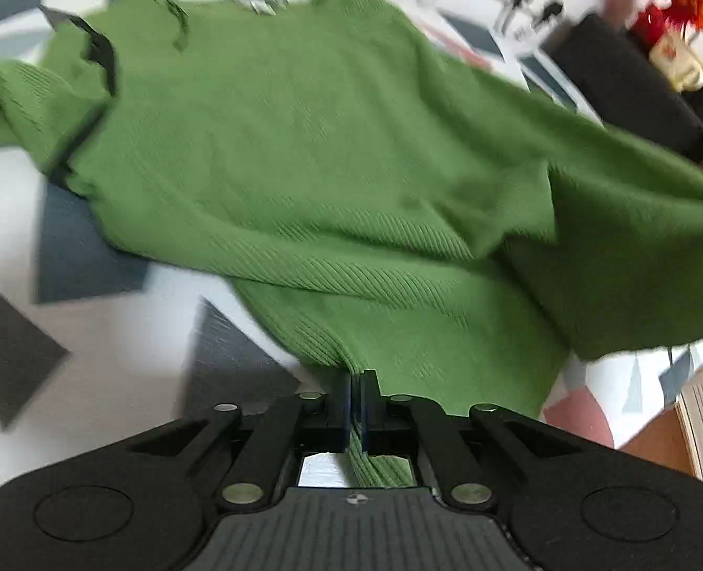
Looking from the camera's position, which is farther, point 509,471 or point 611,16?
point 611,16

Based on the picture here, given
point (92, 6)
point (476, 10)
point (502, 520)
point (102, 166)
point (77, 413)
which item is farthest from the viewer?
point (476, 10)

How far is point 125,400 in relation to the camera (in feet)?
0.47

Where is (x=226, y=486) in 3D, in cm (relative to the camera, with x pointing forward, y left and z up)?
(6.2, 2.2, -3.6)

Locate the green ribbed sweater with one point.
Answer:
(311, 161)

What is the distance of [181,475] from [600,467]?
8.0 centimetres

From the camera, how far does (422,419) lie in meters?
0.09

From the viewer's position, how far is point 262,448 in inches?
2.94

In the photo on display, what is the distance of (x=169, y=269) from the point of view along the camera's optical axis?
0.18 metres

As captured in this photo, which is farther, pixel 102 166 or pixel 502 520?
pixel 102 166

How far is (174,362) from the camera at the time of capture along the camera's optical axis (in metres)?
0.16

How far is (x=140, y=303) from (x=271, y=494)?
138mm

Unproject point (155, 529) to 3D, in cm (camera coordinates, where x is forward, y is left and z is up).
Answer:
(4.7, 3.0, -3.8)

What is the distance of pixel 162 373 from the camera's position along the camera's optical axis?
0.512ft

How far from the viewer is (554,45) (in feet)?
2.00

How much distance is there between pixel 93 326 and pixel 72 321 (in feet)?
0.04

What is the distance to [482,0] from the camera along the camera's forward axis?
0.50m

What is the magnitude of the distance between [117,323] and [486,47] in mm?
558
